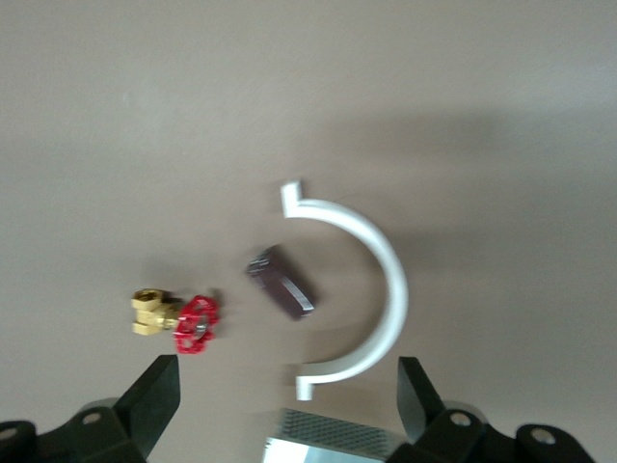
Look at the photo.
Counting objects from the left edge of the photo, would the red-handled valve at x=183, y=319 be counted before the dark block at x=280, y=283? yes
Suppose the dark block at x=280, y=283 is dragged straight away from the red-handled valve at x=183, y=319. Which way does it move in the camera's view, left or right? right
